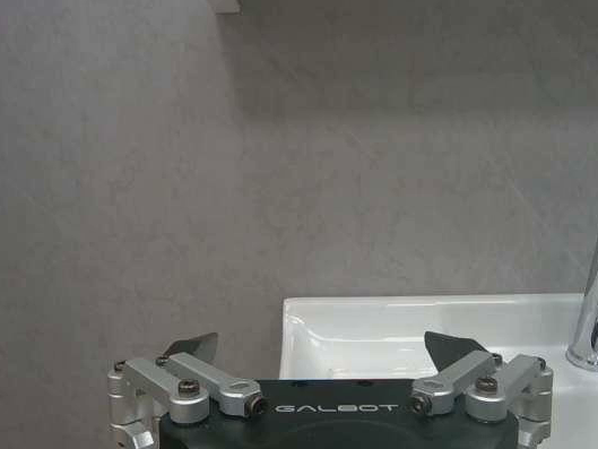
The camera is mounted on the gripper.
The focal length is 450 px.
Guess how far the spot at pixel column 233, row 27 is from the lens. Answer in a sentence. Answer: The spot at pixel column 233, row 27 appears at a camera distance of 54.2 cm.
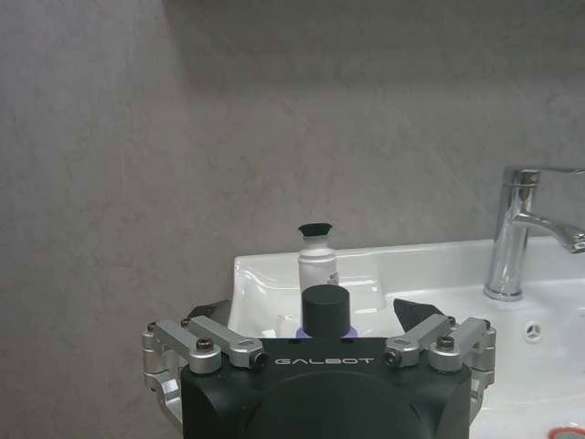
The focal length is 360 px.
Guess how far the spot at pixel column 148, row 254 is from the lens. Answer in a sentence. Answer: The spot at pixel column 148, row 254 appears at a camera distance of 53.8 cm.
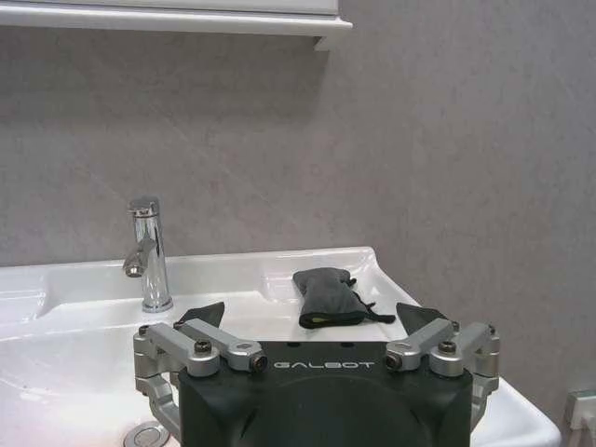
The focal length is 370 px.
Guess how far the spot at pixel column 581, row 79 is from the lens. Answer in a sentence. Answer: The spot at pixel column 581, row 79 appears at a camera distance of 72.5 cm.
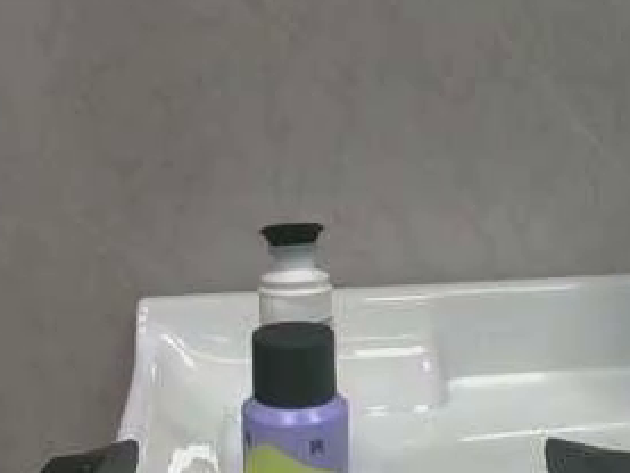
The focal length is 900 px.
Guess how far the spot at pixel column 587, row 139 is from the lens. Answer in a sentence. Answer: The spot at pixel column 587, row 139 appears at a camera distance of 68.1 cm.
